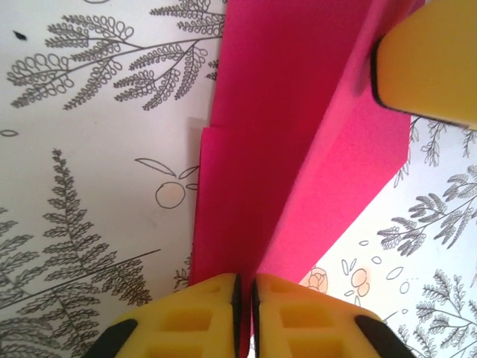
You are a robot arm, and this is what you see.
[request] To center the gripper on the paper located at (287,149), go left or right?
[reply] right
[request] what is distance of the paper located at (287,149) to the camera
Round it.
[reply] 3 in
